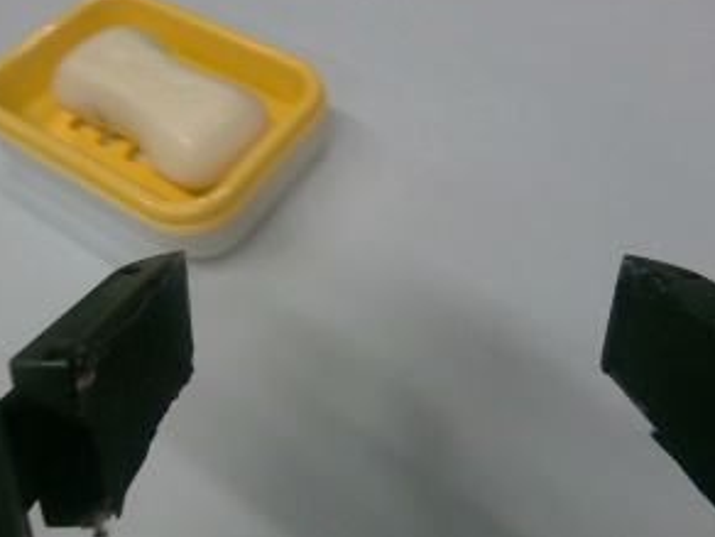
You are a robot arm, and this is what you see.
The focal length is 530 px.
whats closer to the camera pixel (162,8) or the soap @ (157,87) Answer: Should be the soap @ (157,87).
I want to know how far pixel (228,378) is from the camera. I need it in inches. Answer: Approximately 7.5 in.
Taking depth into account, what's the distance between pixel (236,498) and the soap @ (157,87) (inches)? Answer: It's about 6.0 in.
